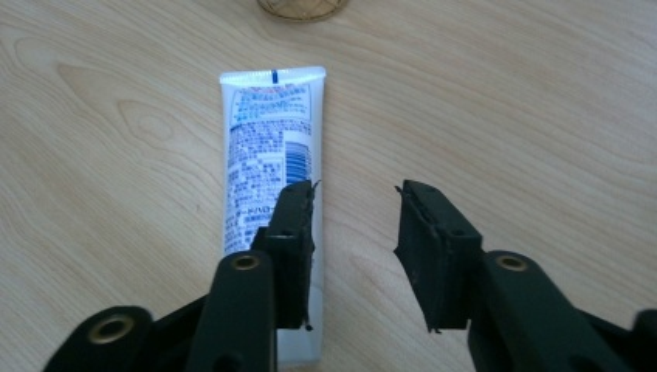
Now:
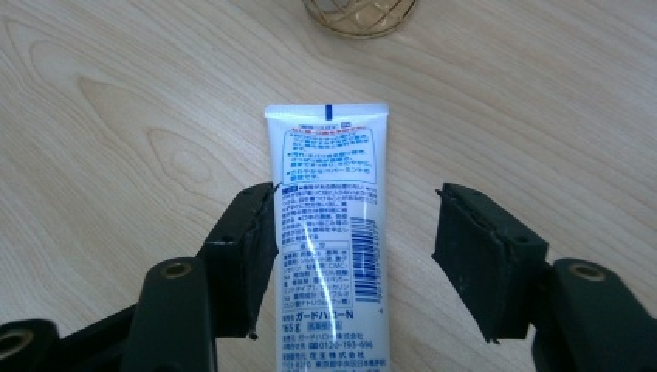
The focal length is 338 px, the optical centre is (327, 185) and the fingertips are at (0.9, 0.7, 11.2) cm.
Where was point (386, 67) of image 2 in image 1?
[325, 43]
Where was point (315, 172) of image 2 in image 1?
[258, 114]
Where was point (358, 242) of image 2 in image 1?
[291, 160]
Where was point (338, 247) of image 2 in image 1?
[273, 161]
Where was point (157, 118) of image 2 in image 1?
[127, 92]
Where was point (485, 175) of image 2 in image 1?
[411, 120]
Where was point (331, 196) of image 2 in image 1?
[270, 128]
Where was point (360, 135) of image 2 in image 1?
[299, 88]
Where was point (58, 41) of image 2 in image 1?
[40, 37]
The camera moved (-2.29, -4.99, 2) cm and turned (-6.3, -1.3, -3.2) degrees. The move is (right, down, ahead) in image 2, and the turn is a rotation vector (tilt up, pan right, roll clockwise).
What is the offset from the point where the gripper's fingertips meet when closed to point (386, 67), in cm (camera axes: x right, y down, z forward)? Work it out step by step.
In image 1: (325, 43)
Lens distortion: small
Without the rotation = (325, 43) rotated by (6.3, 1.3, 3.2) degrees = (342, -3)
Disparity in y = -3 - 67 = -70 px
Pixels from centre = -3 - 185 = -188 px
Depth = (focal length * move down - pixels from centre * move ahead) / disparity = (338 * (-4.99) - (-188) * 2) / (-70) = (-1686.62 - (-376)) / (-70) = -1310.62 / (-70) = 18.7 cm
Right of the camera = (x - centre x) * depth / focal length = (386 - 327) * 18.7 / 338 = 3.3 cm
Down from the camera = (y - centre y) * depth / focal length = (67 - 185) * 18.7 / 338 = -6.5 cm
Offset = (right, down, depth) - fingertips = (3.3, -6.5, 18.7) - (0.9, 0.7, 11.2) = (2.4, -7.2, 7.5) cm
Between the fingers? no
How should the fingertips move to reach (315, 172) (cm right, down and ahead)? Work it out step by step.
In image 1: (258, 114)
Lens distortion: small
Without the rotation = (258, 114) rotated by (6.3, 1.3, 3.2) degrees = (269, 71)
Disparity in y = 71 - 172 = -101 px
Pixels from centre = 71 - 185 = -114 px
Depth = (focal length * move down - pixels from centre * move ahead) / disparity = (338 * (-4.99) - (-114) * 2) / (-101) = (-1686.62 - (-228)) / (-101) = -1458.62 / (-101) = 14.4 cm
Right of the camera = (x - centre x) * depth / focal length = (315 - 327) * 14.4 / 338 = -0.5 cm
Down from the camera = (y - centre y) * depth / focal length = (172 - 185) * 14.4 / 338 = -0.6 cm
Offset = (right, down, depth) - fingertips = (-0.5, -0.6, 14.4) - (0.9, 0.7, 11.2) = (-1.4, -1.3, 3.2) cm
Between the fingers? no
